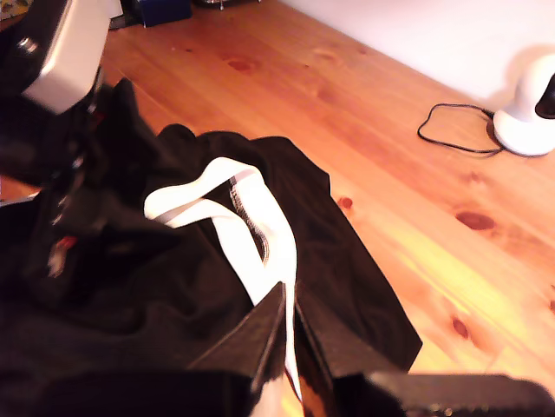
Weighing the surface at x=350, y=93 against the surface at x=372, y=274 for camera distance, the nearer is the surface at x=372, y=274.
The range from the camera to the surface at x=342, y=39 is 71 centimeters.
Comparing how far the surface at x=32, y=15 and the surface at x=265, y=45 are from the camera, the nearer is the surface at x=32, y=15.
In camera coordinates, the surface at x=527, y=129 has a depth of 50 centimeters.
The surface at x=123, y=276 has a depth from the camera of 33 centimeters.
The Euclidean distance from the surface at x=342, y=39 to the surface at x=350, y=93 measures 17 centimeters.
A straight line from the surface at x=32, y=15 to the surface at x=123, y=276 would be 21 centimeters long.
